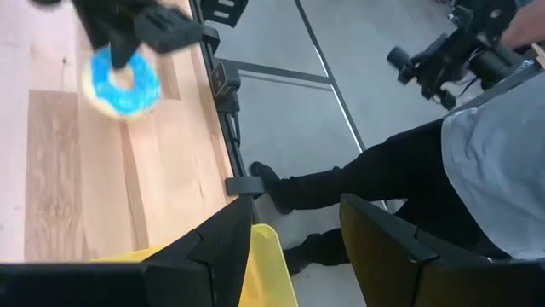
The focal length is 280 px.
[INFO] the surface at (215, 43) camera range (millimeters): 529
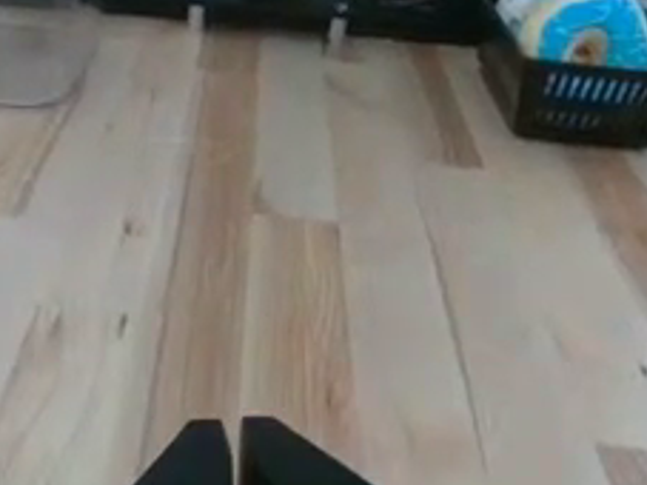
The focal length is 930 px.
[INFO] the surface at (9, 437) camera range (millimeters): 309
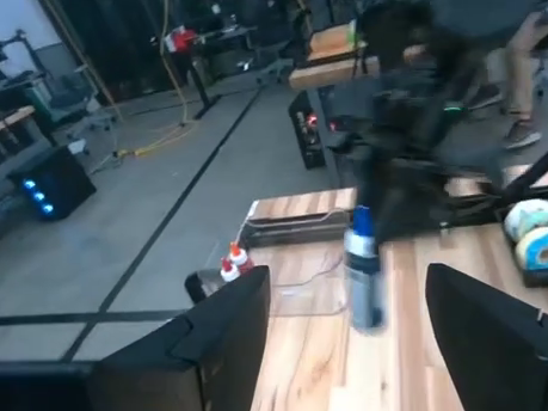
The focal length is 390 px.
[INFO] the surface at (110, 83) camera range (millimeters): 5793
